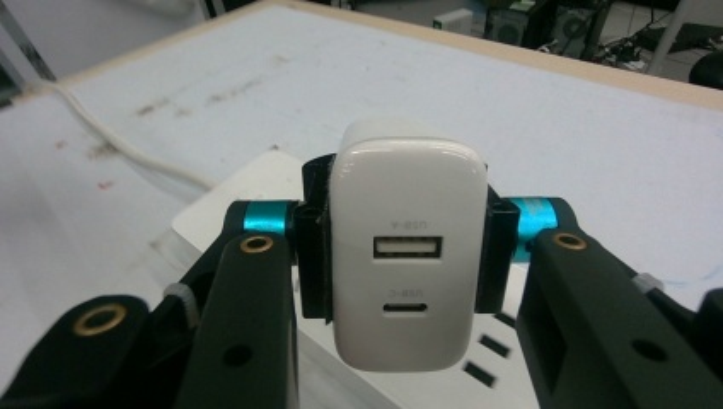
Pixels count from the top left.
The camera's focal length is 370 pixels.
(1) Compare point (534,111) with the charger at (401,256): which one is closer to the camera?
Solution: charger at (401,256)
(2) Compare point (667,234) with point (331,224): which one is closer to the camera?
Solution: point (331,224)
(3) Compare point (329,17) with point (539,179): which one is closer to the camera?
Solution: point (539,179)
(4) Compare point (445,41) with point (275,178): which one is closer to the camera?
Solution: point (275,178)
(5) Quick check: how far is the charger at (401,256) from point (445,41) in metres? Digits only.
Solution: 0.429
